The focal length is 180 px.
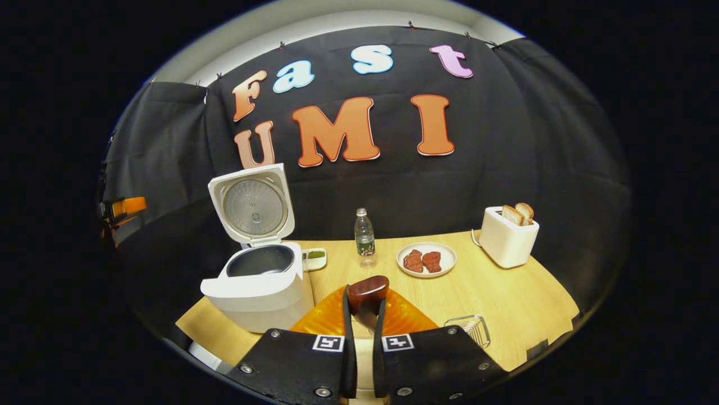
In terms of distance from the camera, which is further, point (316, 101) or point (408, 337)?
point (316, 101)

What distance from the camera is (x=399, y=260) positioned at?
580mm

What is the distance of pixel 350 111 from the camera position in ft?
2.126

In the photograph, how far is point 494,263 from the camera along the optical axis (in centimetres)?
44.2

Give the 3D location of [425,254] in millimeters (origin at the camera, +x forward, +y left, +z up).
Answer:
(577, -221, -188)

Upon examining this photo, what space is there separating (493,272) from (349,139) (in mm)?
762

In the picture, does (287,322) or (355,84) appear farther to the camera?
(355,84)

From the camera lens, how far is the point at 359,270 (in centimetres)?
57.0

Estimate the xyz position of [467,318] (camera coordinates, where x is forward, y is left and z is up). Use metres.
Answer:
(0.281, -0.242, -0.291)

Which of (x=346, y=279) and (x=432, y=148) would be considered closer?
(x=346, y=279)

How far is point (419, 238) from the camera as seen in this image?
75.0 cm

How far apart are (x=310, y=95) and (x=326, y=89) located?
77 millimetres

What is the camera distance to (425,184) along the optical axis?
0.706m

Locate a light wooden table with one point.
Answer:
(505, 298)

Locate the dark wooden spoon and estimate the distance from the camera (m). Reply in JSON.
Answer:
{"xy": [367, 293], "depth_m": 0.108}

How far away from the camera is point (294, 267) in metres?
0.375

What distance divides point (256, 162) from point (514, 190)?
4.165 feet

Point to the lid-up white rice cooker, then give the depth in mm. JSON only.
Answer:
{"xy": [259, 281], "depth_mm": 264}

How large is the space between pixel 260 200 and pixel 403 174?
0.538 meters

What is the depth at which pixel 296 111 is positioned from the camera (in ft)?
2.188
